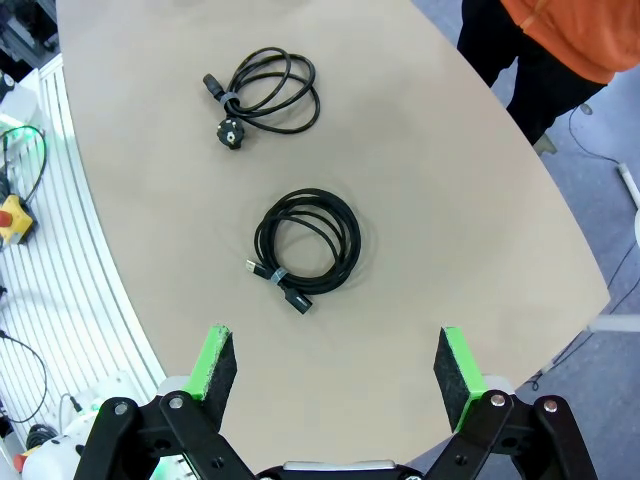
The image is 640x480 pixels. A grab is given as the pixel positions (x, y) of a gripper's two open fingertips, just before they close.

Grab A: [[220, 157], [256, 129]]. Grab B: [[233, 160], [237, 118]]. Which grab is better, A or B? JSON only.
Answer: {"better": "A", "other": "blocked"}

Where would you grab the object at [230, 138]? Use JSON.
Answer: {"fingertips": [[216, 149], [252, 128]]}

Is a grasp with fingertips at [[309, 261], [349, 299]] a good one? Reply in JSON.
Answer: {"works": true}

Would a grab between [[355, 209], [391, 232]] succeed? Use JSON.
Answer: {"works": false, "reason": "finger_hits_object"}

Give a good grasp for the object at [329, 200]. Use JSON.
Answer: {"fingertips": [[312, 243], [363, 223]]}

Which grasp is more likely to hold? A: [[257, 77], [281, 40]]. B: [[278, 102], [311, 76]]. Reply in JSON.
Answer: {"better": "A", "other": "finger_hits_object"}

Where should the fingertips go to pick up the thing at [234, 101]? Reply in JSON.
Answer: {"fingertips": [[274, 83], [316, 94]]}

